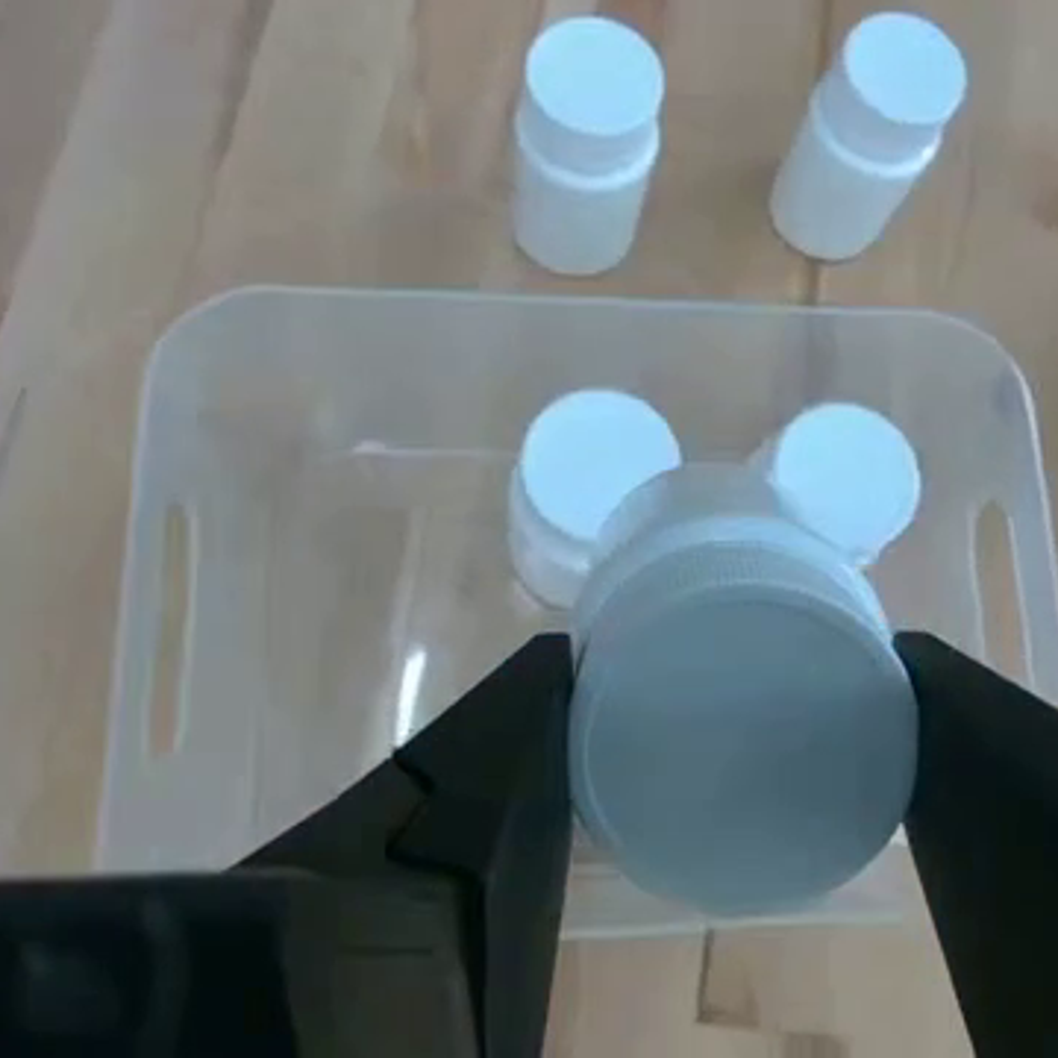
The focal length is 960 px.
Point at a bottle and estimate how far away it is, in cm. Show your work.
Position in the image: (886, 101)
Edges: (809, 109), (924, 167)
Size in pixels = sqrt((924 - 809)^2 + (167 - 109)^2) = 129 px
True size: about 3.7 cm
Depth = focal length * true size / size in pixels = 960 * 3.7 / 129 = 27.5 cm
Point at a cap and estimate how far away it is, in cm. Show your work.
Position in the image: (592, 63)
Edges: (524, 86), (658, 103)
Size in pixels = sqrt((658 - 524)^2 + (103 - 86)^2) = 135 px
True size: about 3.4 cm
Depth = focal length * true size / size in pixels = 960 * 3.4 / 135 = 24.2 cm
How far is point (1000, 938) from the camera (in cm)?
8.3
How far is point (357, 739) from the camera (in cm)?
25.8
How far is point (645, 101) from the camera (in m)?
0.243
